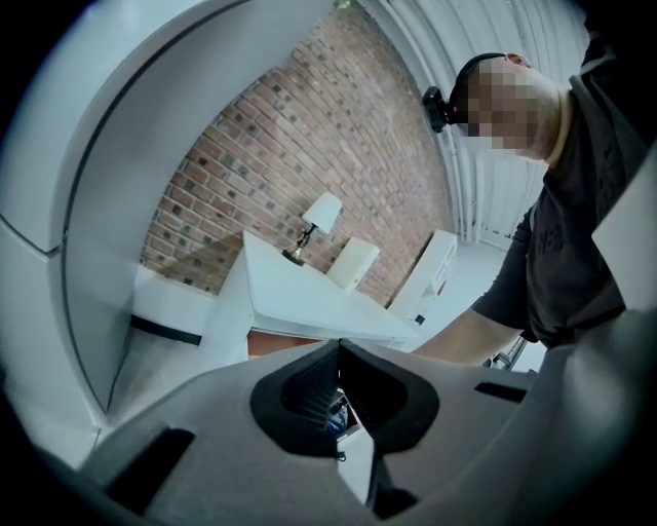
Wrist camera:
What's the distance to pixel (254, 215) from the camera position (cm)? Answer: 70.1 cm
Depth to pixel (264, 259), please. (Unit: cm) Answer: 52.9 cm
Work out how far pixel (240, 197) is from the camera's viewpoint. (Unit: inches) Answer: 24.9 in
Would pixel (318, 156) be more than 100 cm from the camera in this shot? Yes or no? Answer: No
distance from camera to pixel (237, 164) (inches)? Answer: 22.2 in
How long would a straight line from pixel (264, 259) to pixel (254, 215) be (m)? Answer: 0.316 m
